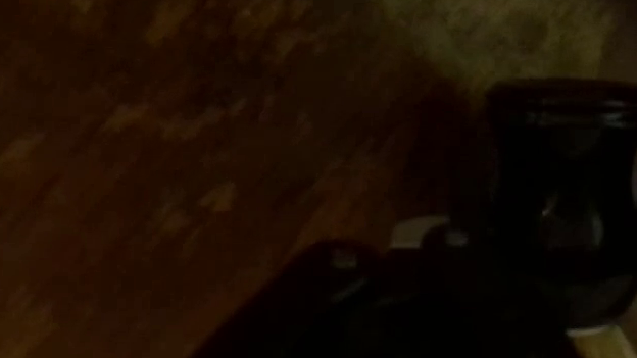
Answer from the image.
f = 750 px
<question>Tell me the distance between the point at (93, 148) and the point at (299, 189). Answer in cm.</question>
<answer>4.6</answer>
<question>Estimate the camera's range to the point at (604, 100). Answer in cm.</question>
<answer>13.9</answer>
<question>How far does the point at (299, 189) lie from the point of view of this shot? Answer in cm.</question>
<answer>18.2</answer>
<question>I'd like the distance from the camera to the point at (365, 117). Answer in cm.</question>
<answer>18.1</answer>
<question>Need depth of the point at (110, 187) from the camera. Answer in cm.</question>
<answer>17.3</answer>
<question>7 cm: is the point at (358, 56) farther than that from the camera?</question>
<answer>yep</answer>
